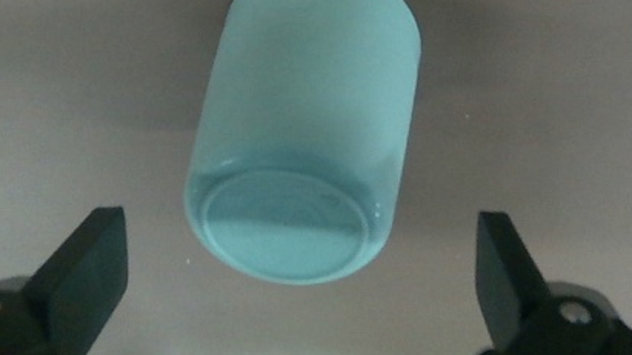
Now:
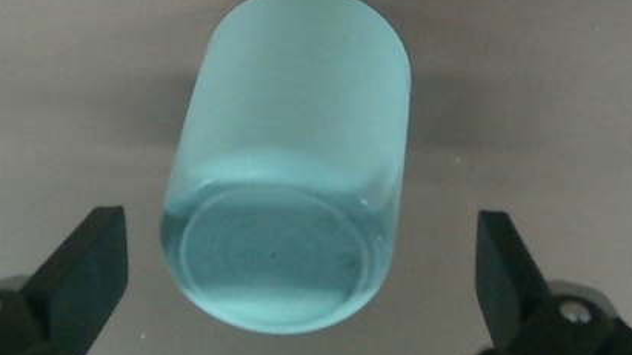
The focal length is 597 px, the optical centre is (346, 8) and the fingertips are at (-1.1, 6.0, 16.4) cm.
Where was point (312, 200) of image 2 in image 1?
[318, 183]
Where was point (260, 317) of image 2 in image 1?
[276, 271]
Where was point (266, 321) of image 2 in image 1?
[281, 275]
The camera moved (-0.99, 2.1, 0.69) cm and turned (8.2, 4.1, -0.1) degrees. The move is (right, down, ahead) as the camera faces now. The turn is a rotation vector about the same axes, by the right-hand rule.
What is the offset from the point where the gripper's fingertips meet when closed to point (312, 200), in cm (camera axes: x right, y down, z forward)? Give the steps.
Same point in image 1: (318, 183)
Lens distortion: small
Corrected for the turn = (318, 183) rotated by (-8.2, -4.1, 0.1) degrees = (272, 282)
Shift in y = 282 − 200 = 82 px
Pixels from centre = 282 − 8 = 274 px
Depth = (focal length × move down − pixels from centre × move ahead) ÷ shift = (597 × 2.1 − 274 × 0.69) ÷ 82 = (1253.7 − 189.06) ÷ 82 = 1064.64 ÷ 82 = 13.0 cm
Right of the camera = (x − centre x) × depth ÷ focal length = (312 − 346) × 13.0 ÷ 597 = -0.7 cm
Down from the camera = (y − centre y) × depth ÷ focal length = (200 − 8) × 13.0 ÷ 597 = 4.2 cm
Offset = (right, down, depth) − fingertips = (-0.7, 4.2, 13.0) − (-1.1, 6.0, 16.4) = (0.4, -1.8, -3.4) cm
Between the fingers? no
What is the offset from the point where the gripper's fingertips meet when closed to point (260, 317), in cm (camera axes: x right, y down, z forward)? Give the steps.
Same point in image 1: (276, 271)
Lens distortion: small
Corrected for the turn = (276, 271) rotated by (-8.2, -4.1, 0.1) degrees = (224, 384)
Shift in y = 384 − 317 = 67 px
Pixels from centre = 384 − 8 = 376 px
Depth = (focal length × move down − pixels from centre × move ahead) ÷ shift = (597 × 2.1 − 376 × 0.69) ÷ 67 = (1253.7 − 259.44) ÷ 67 = 994.26 ÷ 67 = 14.8 cm
Right of the camera = (x − centre x) × depth ÷ focal length = (260 − 346) × 14.8 ÷ 597 = -2.1 cm
Down from the camera = (y − centre y) × depth ÷ focal length = (317 − 8) × 14.8 ÷ 597 = 7.7 cm
Offset = (right, down, depth) − fingertips = (-2.1, 7.7, 14.8) − (-1.1, 6.0, 16.4) = (-1.0, 1.7, -1.6) cm
Between the fingers? maybe
